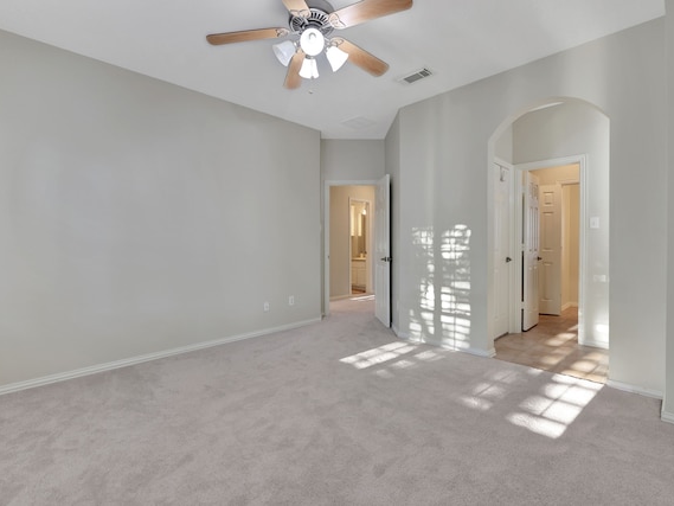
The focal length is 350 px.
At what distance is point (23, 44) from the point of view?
2.58 metres

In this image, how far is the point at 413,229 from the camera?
4.09 meters

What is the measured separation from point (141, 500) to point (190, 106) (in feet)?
11.2

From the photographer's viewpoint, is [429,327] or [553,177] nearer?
[429,327]

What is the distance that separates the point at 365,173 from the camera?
17.4ft

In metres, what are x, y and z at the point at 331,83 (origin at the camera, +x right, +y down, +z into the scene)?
(-0.07, -1.68, 3.44)

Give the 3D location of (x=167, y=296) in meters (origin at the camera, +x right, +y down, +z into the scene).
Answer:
(-1.72, 0.44, 3.42)

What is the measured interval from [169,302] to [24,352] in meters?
1.16

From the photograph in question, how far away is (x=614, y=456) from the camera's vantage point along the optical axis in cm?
190

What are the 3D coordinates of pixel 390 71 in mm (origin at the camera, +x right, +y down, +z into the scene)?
(486, -1683, 3253)

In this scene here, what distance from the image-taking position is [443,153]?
380 cm

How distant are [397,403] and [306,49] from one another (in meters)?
2.44

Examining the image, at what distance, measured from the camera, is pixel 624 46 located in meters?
2.69

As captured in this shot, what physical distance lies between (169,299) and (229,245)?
34.4 inches

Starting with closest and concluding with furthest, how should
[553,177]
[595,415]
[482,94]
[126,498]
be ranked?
[126,498] → [595,415] → [482,94] → [553,177]

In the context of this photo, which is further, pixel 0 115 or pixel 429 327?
pixel 429 327

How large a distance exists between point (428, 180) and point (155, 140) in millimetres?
2878

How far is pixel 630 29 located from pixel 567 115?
1510 millimetres

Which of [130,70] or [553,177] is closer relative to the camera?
[130,70]

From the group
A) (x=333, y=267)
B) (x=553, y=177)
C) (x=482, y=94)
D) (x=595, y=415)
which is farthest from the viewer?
(x=333, y=267)

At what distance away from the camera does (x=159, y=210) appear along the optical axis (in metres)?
3.36

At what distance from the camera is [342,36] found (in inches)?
105

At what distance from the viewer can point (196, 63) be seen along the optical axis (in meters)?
3.02
